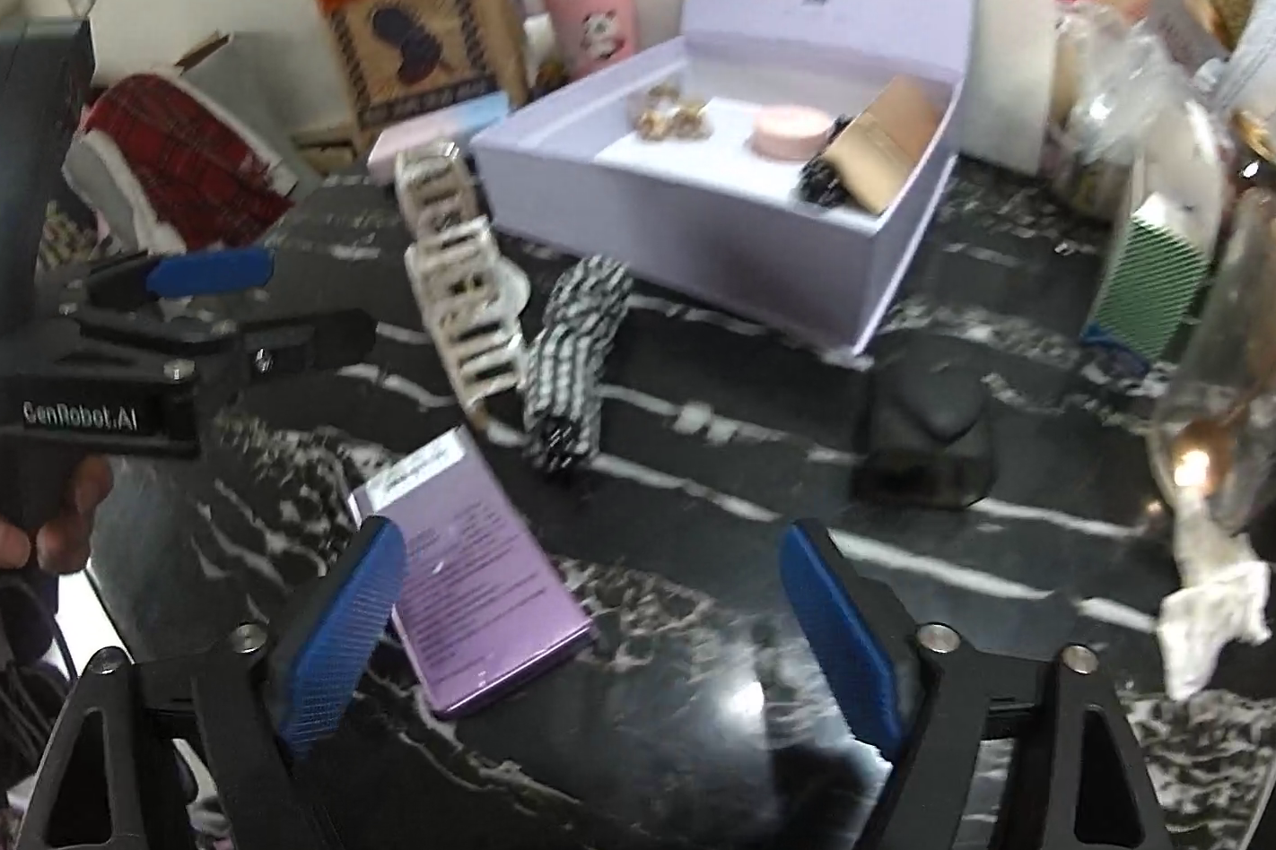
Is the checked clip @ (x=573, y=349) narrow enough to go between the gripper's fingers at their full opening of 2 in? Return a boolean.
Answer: True
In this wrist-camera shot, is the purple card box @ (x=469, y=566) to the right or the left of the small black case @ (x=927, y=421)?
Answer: Left.
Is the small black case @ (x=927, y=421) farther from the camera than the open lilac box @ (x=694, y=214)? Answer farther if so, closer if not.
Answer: Closer.
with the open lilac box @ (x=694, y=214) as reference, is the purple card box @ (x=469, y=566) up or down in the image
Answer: Down.
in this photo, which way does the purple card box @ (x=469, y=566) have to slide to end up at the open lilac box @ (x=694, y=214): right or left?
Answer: Right.
